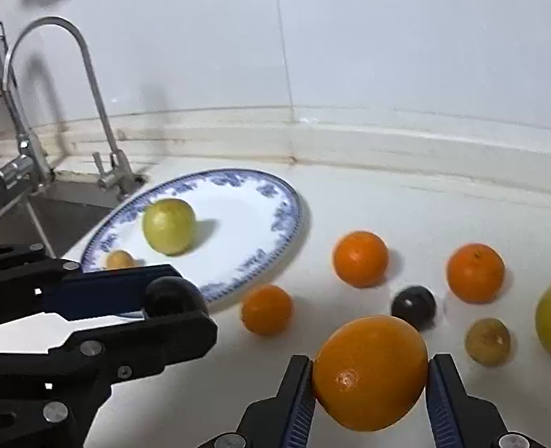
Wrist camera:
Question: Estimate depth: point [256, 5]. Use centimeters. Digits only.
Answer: 40.8

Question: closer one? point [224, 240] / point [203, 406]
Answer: point [203, 406]

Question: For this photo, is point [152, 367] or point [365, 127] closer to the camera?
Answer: point [152, 367]

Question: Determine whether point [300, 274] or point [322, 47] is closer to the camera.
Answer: point [300, 274]

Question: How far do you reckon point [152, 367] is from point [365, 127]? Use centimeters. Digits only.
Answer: 35.5

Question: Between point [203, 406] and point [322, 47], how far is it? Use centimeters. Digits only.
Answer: 34.8

